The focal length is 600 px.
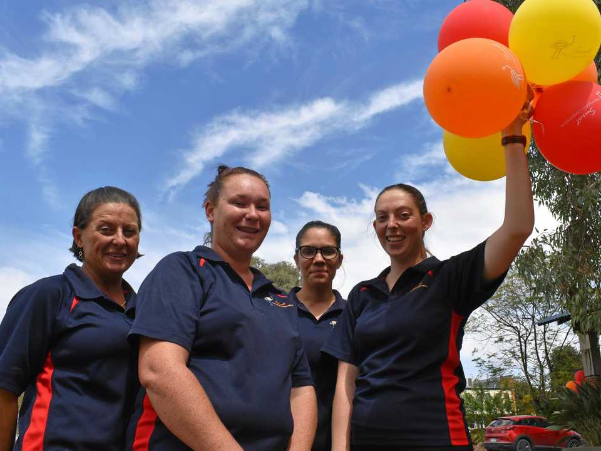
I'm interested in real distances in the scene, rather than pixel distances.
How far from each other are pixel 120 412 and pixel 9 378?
1.31 ft

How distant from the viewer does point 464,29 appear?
2.77m

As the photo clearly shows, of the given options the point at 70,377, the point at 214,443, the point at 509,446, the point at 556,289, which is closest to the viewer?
the point at 214,443

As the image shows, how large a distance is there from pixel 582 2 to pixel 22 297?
2580 mm

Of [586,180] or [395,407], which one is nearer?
[395,407]

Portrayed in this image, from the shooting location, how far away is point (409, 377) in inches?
92.8

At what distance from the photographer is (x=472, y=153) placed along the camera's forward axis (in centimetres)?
283

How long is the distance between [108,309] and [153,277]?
0.47 meters

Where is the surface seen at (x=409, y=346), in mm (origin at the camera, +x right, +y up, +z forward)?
(437, -485, 2382)

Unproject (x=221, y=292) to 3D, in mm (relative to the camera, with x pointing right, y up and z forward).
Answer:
(-270, -230, 2082)

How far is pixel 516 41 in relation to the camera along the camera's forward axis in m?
2.55

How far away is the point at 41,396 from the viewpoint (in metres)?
2.15

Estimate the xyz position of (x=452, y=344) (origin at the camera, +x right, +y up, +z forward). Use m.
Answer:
(0.61, -0.48, 2.40)

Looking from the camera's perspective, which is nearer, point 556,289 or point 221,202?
point 221,202

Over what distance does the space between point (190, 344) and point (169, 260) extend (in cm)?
34

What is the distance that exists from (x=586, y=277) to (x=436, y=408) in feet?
23.2

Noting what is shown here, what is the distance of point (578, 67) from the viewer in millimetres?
2506

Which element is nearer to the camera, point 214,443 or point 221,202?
point 214,443

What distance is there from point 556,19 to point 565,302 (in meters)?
6.89

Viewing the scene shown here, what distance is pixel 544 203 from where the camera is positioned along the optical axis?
8966 mm

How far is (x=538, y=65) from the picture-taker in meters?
2.45

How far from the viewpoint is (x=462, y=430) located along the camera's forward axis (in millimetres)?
2322

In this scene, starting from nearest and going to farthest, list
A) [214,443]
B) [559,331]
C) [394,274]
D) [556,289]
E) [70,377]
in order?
[214,443]
[70,377]
[394,274]
[556,289]
[559,331]
